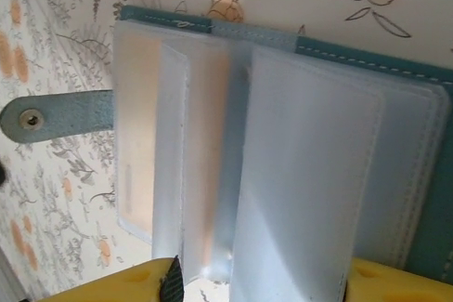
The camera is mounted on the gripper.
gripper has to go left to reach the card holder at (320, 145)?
No
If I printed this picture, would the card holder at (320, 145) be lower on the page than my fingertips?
No
